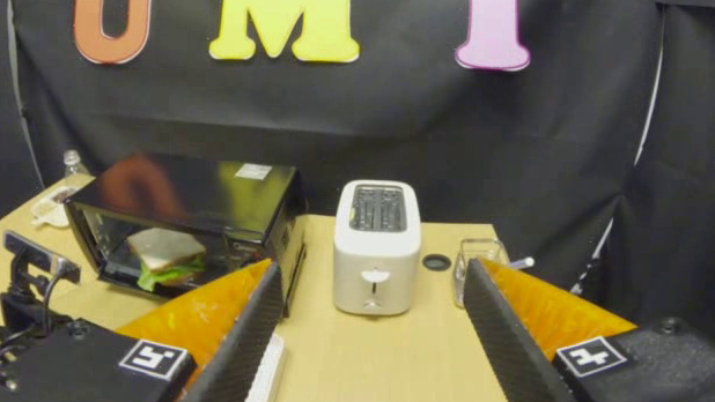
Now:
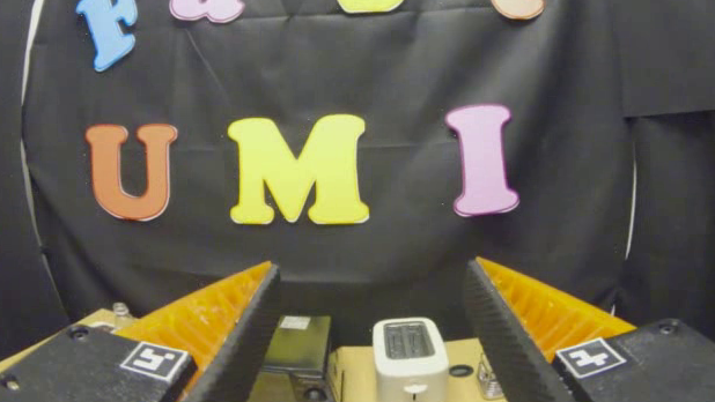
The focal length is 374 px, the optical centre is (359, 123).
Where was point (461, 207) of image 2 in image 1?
[463, 56]
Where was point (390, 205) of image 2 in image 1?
[383, 44]
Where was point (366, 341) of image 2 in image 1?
[332, 206]
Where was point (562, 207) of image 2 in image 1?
[577, 82]
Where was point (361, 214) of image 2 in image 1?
[350, 52]
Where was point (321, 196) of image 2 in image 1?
[307, 30]
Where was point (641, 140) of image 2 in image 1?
[671, 31]
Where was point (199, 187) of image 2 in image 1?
[179, 21]
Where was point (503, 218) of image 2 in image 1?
[510, 80]
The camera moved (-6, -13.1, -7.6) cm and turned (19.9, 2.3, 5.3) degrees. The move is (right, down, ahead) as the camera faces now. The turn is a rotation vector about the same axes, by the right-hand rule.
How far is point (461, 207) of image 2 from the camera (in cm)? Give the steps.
Same point in image 1: (463, 56)
Lens distortion: too large to triangulate
Estimated depth: about 85.7 cm
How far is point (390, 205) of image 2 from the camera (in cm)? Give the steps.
Same point in image 1: (383, 44)
Lens distortion: too large to triangulate
Estimated depth: about 87.4 cm
